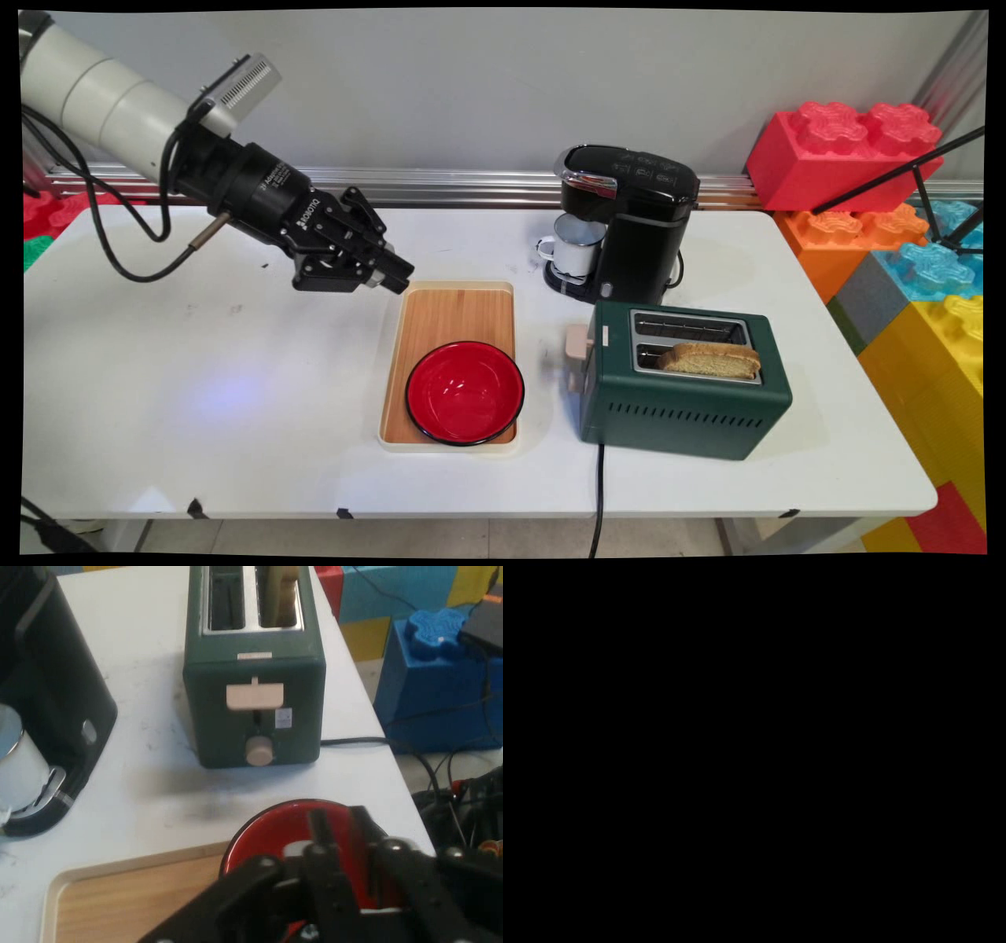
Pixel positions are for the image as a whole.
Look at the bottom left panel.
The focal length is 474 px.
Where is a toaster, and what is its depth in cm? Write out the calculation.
Location: (253, 676)
Endpoints: (183, 667), (325, 667)
Apparent size = 325 − 183 = 142 px
Physical size ≈ 12.4 cm
Distance = focal length × physical size / apparent size = 474 × 12.4 / 142 = 41.4 cm
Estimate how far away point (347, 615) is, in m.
1.27
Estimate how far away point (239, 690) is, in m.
0.41
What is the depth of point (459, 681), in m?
1.00
